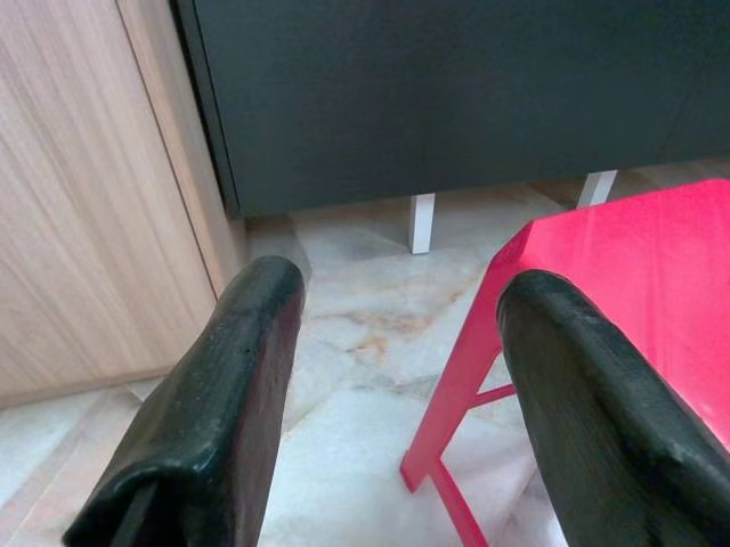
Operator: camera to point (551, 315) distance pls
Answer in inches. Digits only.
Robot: 3.2
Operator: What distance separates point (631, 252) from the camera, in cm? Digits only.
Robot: 33.3
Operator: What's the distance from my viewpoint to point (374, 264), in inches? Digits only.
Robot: 39.0
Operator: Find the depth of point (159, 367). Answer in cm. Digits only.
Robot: 68.1
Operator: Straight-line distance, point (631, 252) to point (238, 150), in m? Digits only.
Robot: 0.523
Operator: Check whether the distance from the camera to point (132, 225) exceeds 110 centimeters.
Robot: no
